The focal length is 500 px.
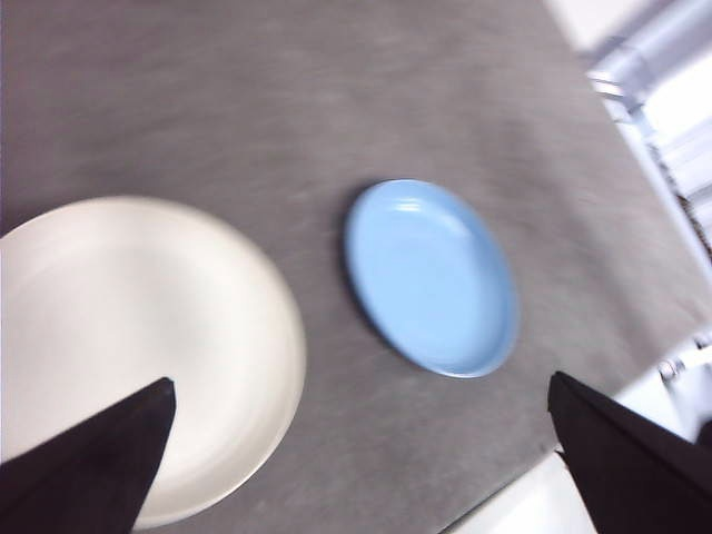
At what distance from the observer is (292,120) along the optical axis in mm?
481

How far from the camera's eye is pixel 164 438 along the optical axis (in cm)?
11.6

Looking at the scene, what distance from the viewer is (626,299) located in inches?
27.95

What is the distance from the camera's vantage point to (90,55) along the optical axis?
0.390 m

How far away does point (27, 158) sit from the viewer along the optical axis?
0.336 metres

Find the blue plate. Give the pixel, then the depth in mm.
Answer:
[431, 276], 500 mm

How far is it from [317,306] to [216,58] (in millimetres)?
245

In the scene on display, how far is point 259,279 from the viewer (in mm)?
380

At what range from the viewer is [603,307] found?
667 mm

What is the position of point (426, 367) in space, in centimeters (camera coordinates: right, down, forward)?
(5.3, 8.6, 43.3)

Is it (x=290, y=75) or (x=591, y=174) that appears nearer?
(x=290, y=75)

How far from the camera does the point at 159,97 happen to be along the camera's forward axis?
409 mm

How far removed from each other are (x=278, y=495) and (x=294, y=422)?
49mm

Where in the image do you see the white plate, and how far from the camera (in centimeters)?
[132,345], 32.5 centimeters

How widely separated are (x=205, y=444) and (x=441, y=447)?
20.1cm

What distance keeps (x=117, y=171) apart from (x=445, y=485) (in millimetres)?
354

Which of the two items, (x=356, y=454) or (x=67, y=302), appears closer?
(x=67, y=302)

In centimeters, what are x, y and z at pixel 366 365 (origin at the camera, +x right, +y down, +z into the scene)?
(0.2, 8.2, 42.0)

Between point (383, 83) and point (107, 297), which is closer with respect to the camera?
point (107, 297)
